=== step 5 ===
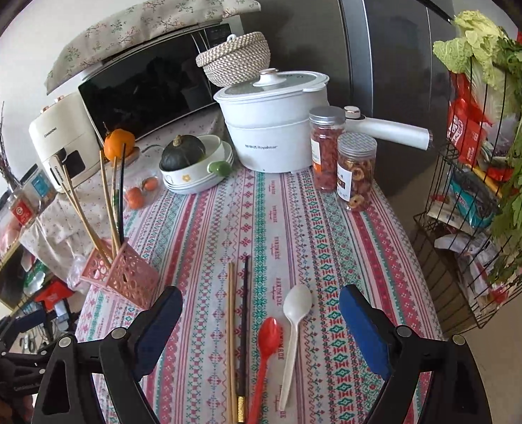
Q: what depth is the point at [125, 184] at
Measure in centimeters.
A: 43.2cm
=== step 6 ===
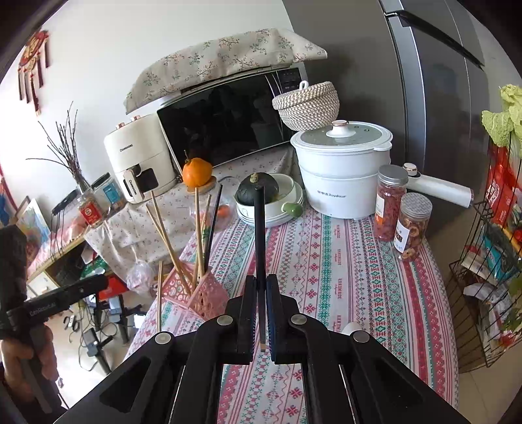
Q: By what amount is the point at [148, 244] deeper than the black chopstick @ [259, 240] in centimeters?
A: 56.1cm
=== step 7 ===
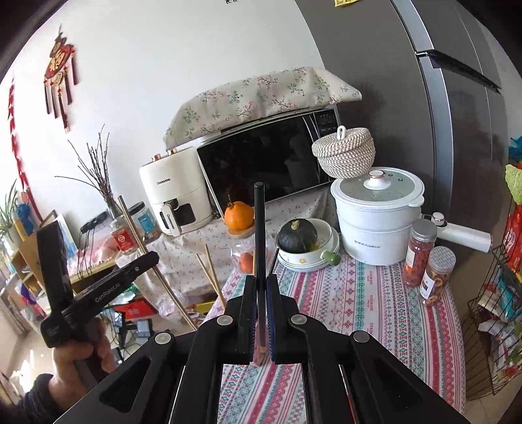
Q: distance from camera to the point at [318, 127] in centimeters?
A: 53.3cm
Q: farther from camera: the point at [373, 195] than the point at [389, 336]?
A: yes
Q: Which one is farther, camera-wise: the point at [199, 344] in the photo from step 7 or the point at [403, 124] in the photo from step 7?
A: the point at [403, 124] in the photo from step 7
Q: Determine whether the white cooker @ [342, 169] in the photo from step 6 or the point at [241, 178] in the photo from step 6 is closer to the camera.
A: the white cooker @ [342, 169] in the photo from step 6
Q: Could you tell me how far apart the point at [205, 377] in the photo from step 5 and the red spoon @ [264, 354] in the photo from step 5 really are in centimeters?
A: 8.0cm
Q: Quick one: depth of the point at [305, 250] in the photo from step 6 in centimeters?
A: 40.0cm
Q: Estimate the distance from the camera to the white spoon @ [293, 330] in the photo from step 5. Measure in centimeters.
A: 22.0cm
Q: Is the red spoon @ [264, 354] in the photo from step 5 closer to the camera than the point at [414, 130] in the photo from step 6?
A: yes
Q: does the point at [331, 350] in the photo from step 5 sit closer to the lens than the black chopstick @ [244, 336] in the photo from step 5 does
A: yes
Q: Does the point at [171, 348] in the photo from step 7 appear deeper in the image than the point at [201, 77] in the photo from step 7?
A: no
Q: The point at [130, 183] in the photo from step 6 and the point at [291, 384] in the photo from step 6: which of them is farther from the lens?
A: the point at [130, 183] in the photo from step 6
